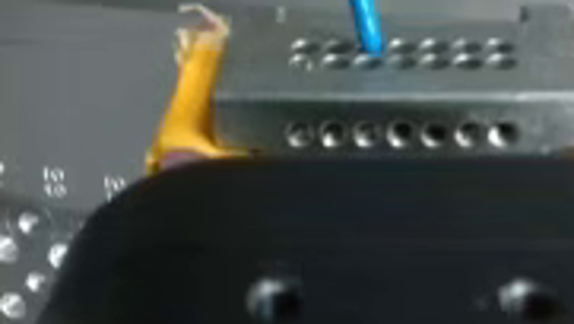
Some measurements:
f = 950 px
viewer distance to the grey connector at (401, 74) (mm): 123
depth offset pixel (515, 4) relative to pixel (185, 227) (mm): 144
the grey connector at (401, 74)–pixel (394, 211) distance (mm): 41
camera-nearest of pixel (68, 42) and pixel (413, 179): pixel (413, 179)
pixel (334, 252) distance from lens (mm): 81
